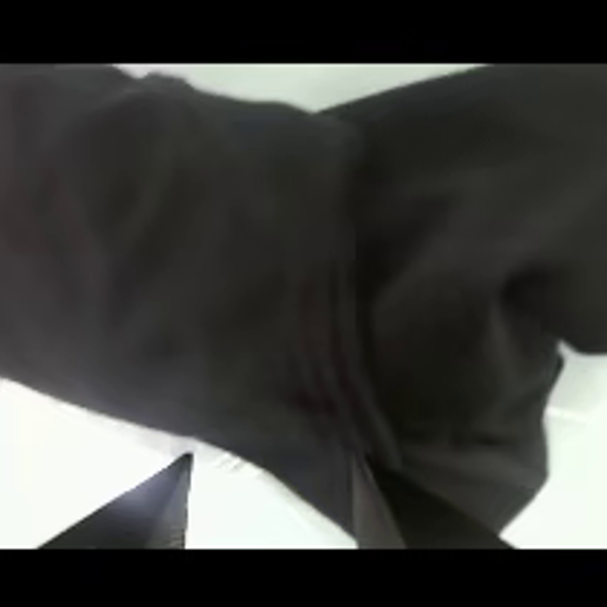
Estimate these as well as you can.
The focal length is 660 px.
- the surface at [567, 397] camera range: 18.8 cm.
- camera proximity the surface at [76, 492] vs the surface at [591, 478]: The surface at [591, 478].
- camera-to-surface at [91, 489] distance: 27.8 cm.
